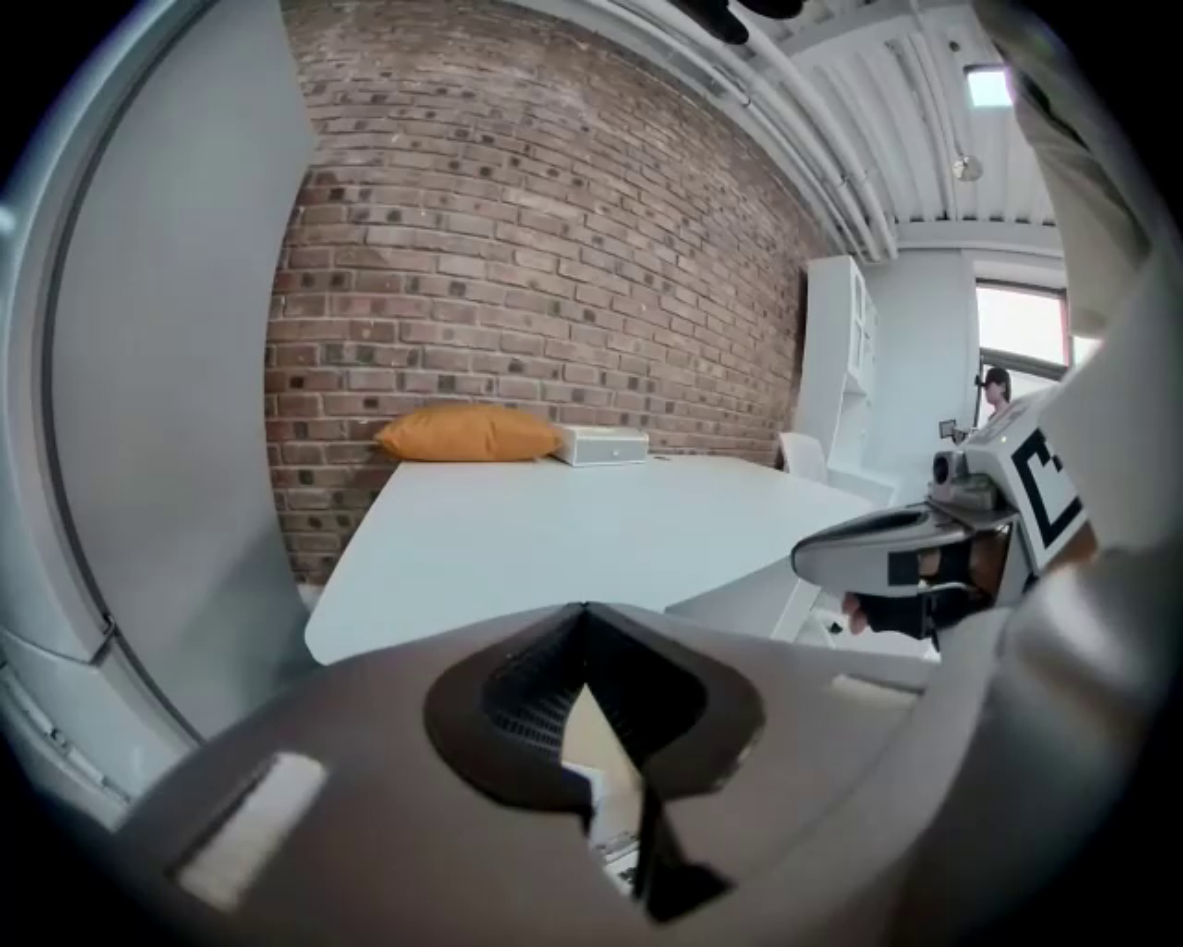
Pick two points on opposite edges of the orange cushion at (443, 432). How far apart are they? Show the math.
Real size ≈ 35.7 cm
Endpoints: (379, 432), (557, 432)
Size in the image = 557 - 379 = 178 px
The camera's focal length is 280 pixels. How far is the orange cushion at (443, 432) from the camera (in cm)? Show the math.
Depth = focal length · real size / size in the image = 280 · 35.7 / 178 = 56.2 cm
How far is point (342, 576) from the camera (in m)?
0.184
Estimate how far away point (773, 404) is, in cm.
136.5
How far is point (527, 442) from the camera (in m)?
0.593
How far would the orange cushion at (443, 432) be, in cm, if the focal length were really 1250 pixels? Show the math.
Depth = focal length · real size / size in the image = 1250 · 35.7 / 178 = 250.7 cm
